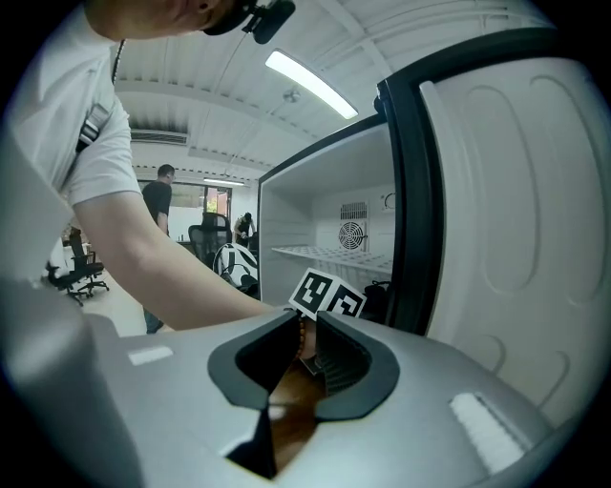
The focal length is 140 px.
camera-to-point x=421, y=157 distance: 0.081 m
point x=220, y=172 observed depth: 3.739 m
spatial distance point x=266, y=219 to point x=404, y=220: 0.386 m
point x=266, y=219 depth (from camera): 0.428 m
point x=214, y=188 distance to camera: 3.892 m
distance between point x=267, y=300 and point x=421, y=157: 0.488 m
